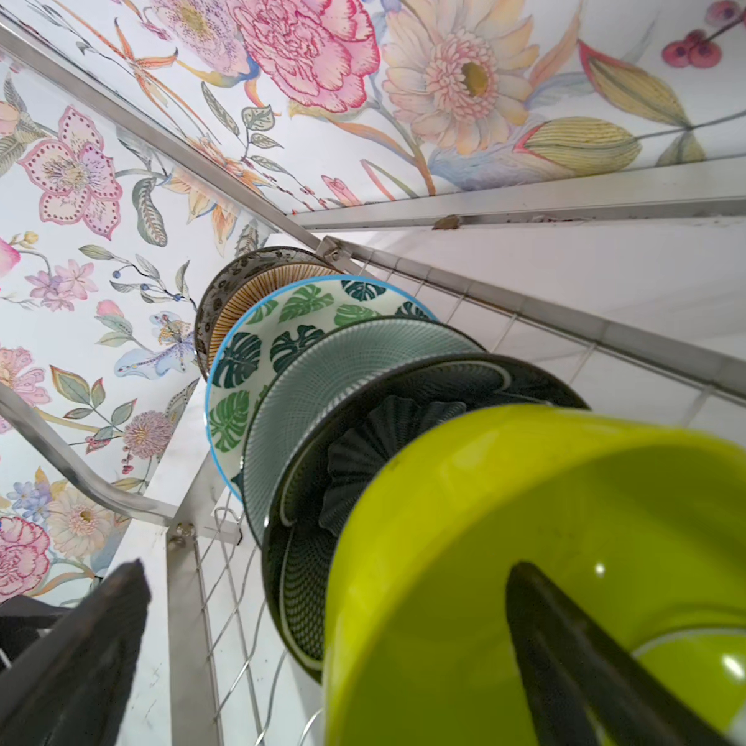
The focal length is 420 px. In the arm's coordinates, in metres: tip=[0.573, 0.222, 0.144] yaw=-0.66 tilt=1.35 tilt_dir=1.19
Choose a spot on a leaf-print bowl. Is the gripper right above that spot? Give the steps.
Leaf-print bowl: at (309, 309)
Where the gripper would land: (575, 664)
Offset right in the image: about -0.026 m
Offset up in the image: about 0.127 m
Image right, in the arm's axes = (cos(yaw), sin(yaw)) = (cos(-0.66), sin(-0.66)) = (0.790, -0.613)
Image up, in the arm's axes = (-sin(yaw), cos(yaw)) = (0.613, 0.790)
Move = offset right * image right + offset up * image up = -0.026 * (0.790, -0.613) + 0.127 * (0.613, 0.790) = (0.057, 0.116) m
Target = tip + move = (0.573, 0.222) + (0.057, 0.116) = (0.630, 0.338) m
Length of the move = sqrt(0.057^2 + 0.116^2) = 0.129 m
Lined up (within 0.02 m)? 0.129 >= 0.02, so no
